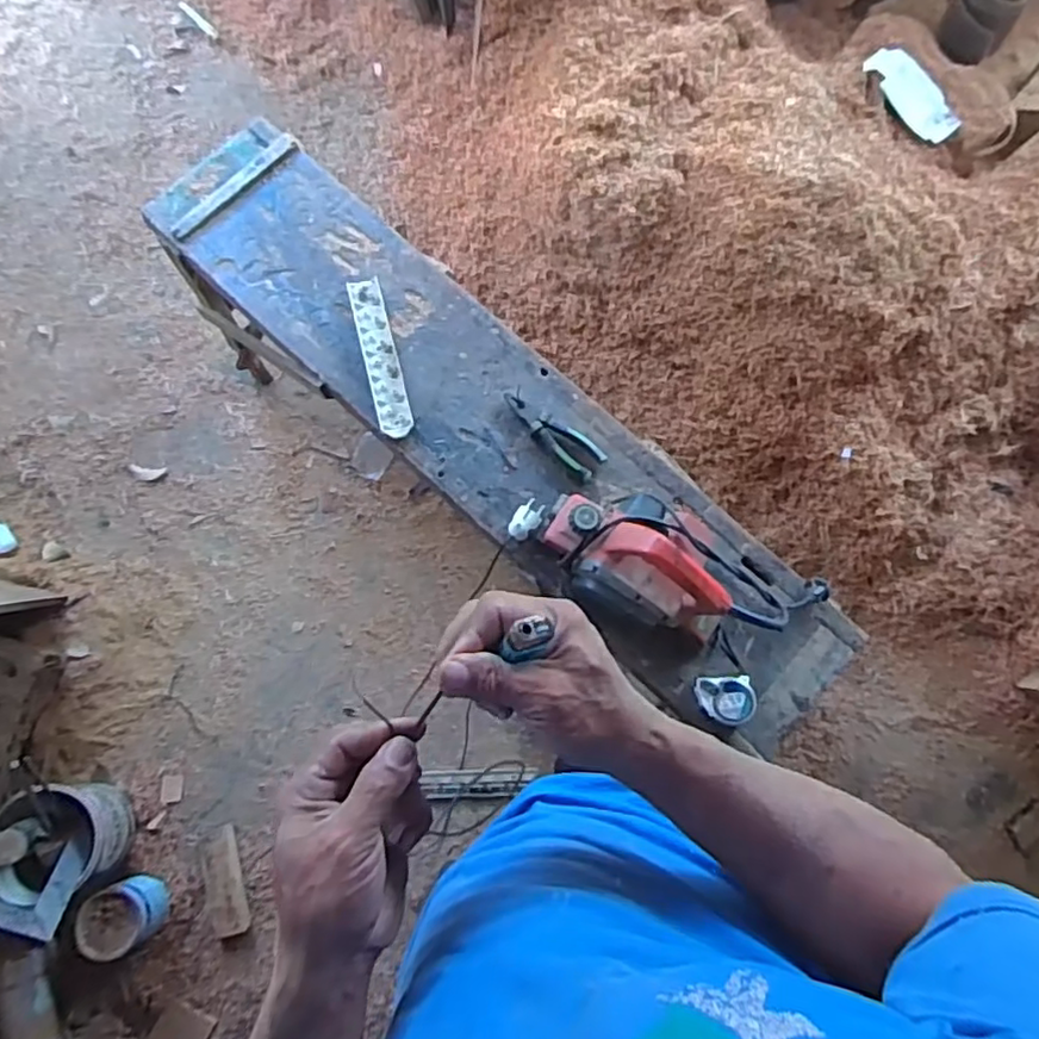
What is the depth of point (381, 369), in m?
1.10
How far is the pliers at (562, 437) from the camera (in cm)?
108.7
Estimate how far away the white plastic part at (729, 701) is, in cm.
97.9
